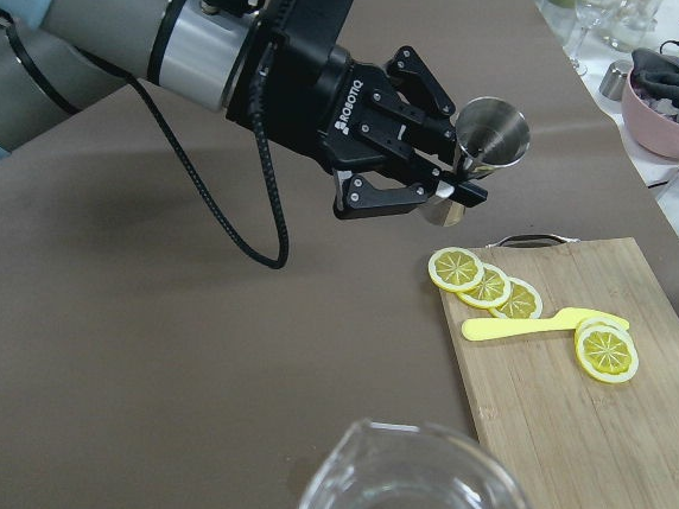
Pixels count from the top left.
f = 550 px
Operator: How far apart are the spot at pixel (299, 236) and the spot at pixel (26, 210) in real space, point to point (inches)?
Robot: 12.1
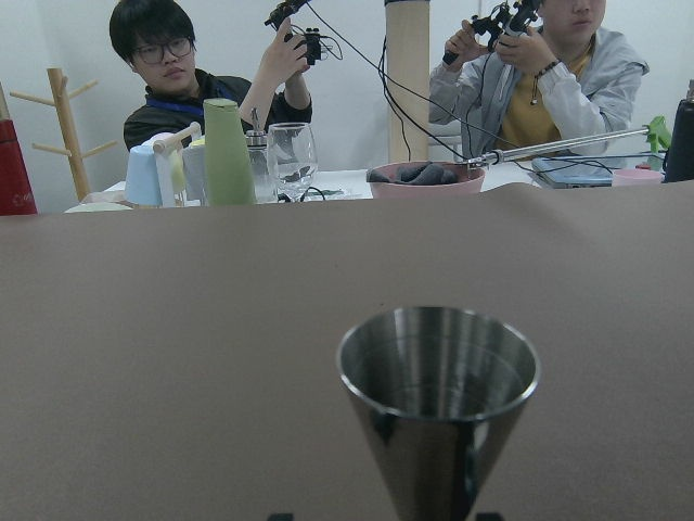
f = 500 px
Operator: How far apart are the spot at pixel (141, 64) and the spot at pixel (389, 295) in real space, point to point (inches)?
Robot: 44.9
